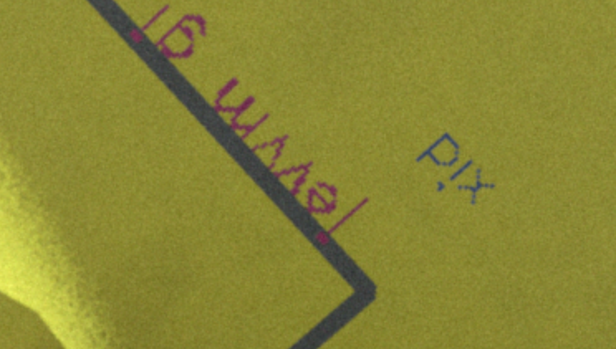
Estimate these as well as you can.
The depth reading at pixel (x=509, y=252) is 18.5 centimeters.
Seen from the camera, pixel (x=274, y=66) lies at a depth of 18.1 centimeters.
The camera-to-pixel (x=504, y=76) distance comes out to 18.1 centimeters.
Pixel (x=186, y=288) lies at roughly 18.5 centimeters from the camera.
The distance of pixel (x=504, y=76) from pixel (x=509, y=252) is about 2.5 centimeters.
